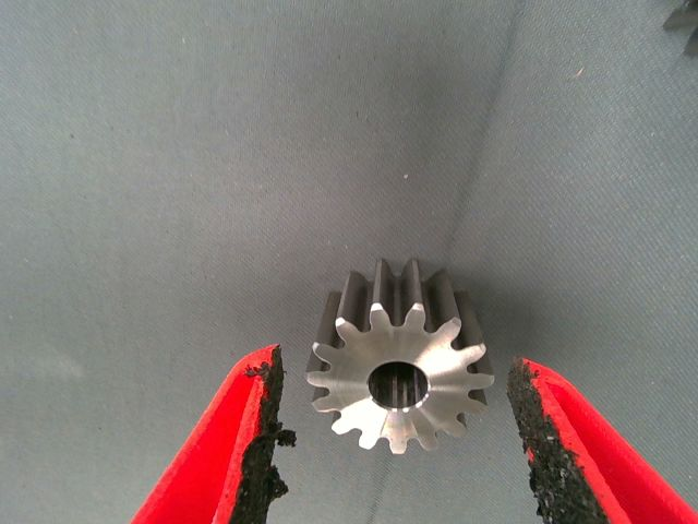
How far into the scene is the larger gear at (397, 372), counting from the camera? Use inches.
Close to 4.4 in.
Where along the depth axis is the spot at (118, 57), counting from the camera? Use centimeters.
Its depth is about 11.5 cm.
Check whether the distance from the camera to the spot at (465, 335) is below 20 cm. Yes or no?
Yes
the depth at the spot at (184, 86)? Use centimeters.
Around 11.7 cm.
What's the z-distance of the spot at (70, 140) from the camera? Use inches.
Roughly 5.0 in.
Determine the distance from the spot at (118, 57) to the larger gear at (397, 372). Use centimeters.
About 11.4 cm.
